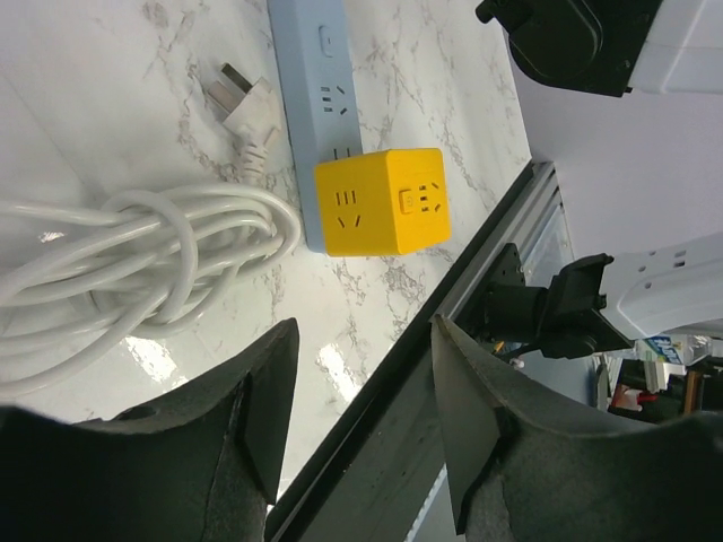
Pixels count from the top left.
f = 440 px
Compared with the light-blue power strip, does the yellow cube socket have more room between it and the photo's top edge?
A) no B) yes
B
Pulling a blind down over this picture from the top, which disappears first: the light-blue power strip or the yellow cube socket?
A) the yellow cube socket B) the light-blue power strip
B
